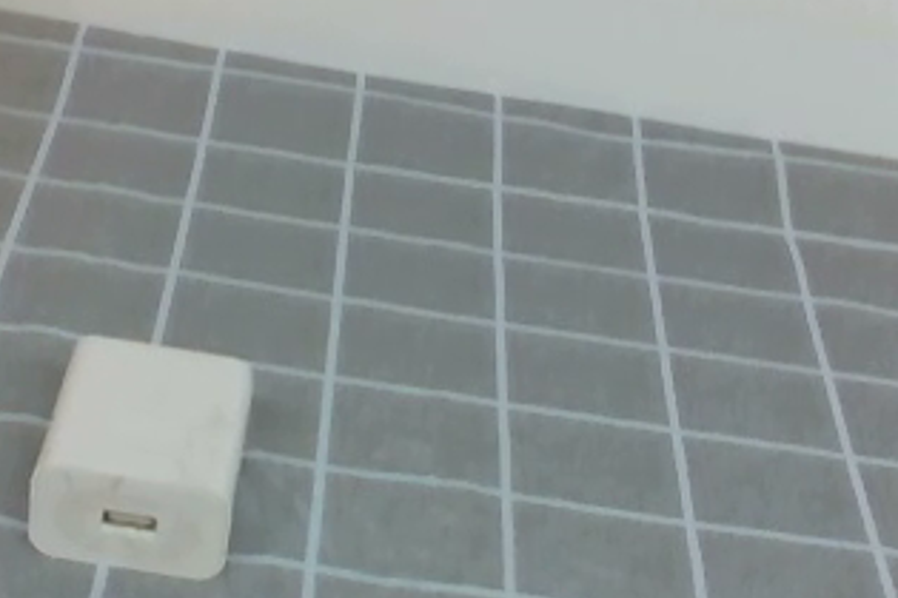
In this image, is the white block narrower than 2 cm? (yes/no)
no
